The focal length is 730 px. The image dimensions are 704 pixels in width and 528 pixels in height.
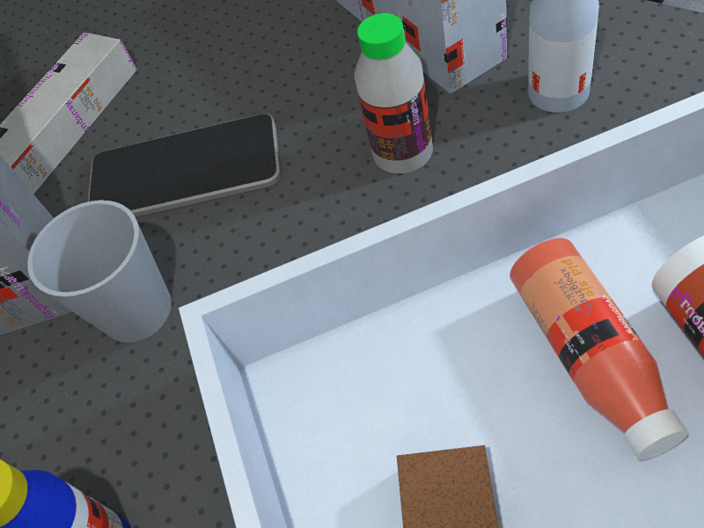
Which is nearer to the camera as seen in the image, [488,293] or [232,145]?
[488,293]

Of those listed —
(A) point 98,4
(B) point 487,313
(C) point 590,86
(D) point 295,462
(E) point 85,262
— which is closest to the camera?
(D) point 295,462

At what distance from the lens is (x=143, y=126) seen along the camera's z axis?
65.0 cm

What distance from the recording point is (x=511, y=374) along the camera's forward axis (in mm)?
454

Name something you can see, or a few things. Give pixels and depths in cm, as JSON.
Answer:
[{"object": "phone", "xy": [188, 166], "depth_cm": 59.9}, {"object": "bottle", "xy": [392, 96], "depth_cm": 49.9}, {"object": "cup", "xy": [92, 257], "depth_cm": 51.9}]

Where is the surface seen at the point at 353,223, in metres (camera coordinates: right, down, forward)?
(0.001, -0.030, 0.546)

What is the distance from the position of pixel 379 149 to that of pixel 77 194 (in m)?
0.261

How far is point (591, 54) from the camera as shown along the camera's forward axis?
53.5cm

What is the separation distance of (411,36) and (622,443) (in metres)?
0.358

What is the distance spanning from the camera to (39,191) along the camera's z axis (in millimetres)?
628

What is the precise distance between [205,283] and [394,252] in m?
0.162

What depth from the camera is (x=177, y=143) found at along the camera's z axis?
0.618m

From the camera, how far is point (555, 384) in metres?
0.445

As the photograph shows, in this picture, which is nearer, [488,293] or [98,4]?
[488,293]

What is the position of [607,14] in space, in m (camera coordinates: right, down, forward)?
(0.216, -0.211, 0.620)

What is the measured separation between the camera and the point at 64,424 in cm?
49.6

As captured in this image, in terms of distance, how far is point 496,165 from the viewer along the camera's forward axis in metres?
0.552

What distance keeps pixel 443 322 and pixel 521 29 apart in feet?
0.963
